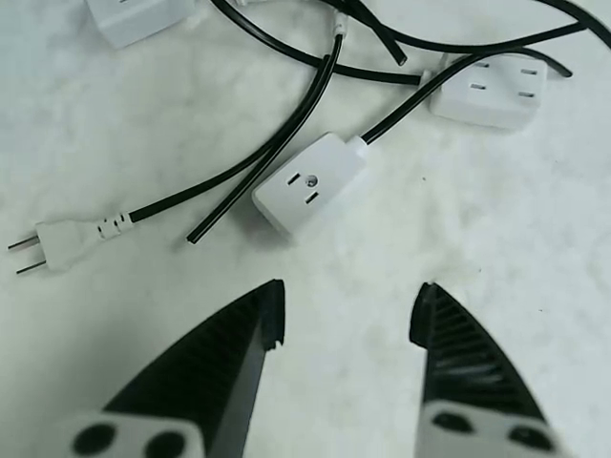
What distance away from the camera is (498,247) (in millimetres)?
205

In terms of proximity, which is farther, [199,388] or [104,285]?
[104,285]

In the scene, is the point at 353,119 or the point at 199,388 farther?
the point at 353,119

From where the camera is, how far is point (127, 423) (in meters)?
0.075

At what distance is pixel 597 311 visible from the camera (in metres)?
0.200

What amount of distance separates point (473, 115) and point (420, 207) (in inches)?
1.99

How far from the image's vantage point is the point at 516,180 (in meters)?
0.212

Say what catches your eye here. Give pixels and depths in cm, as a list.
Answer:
- white socket [307, 184]: 18.9 cm
- loose two-prong plug [60, 244]: 19.5 cm

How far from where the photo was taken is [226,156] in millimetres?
211

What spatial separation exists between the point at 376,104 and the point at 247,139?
0.067m

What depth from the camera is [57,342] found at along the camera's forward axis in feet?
0.629

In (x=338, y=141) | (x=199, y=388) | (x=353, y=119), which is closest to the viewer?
(x=199, y=388)

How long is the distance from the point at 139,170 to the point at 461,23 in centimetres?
18.2

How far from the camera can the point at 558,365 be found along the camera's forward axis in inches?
7.66

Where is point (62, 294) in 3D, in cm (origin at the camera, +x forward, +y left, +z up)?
(19.6, 11.4, -3.0)

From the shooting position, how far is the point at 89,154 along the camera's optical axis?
21.0 cm

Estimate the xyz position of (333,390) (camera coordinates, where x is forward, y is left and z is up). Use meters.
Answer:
(0.190, -0.009, -0.071)

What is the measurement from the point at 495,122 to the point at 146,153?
170mm
